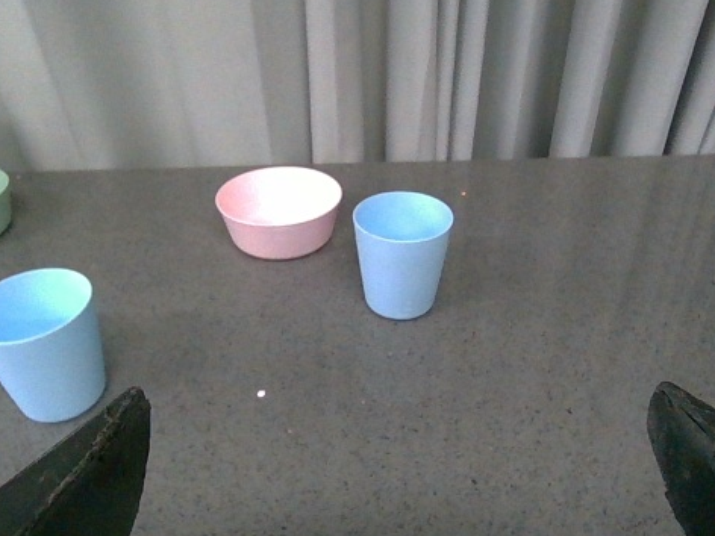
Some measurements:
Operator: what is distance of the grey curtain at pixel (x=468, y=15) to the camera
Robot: Around 65 centimeters.
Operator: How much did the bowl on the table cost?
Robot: Can't tell from the photo
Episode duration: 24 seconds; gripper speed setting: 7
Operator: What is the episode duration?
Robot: 24 seconds
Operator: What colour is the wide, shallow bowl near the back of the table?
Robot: Light pink
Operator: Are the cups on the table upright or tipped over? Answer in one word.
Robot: Upright
